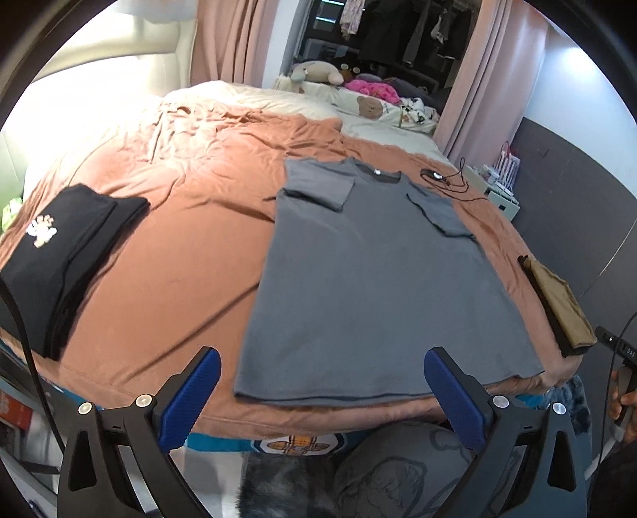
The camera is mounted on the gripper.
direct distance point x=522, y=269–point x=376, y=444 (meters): 0.723
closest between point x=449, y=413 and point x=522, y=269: point x=449, y=413
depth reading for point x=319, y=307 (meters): 0.324
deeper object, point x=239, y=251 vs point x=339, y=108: point x=339, y=108
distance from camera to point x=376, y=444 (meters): 0.230
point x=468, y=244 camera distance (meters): 0.574
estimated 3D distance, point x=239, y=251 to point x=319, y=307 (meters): 0.161
